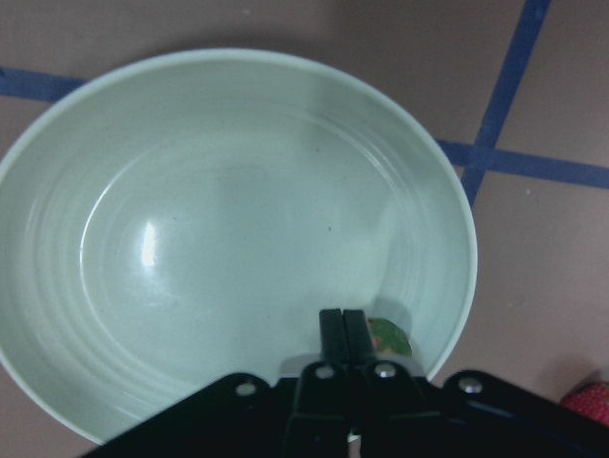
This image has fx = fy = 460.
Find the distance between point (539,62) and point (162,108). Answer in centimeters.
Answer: 14.7
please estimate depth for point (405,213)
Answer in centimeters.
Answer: 19.5
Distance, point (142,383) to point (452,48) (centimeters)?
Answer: 20.1
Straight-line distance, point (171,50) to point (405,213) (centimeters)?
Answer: 11.1
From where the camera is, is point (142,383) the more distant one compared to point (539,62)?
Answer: yep
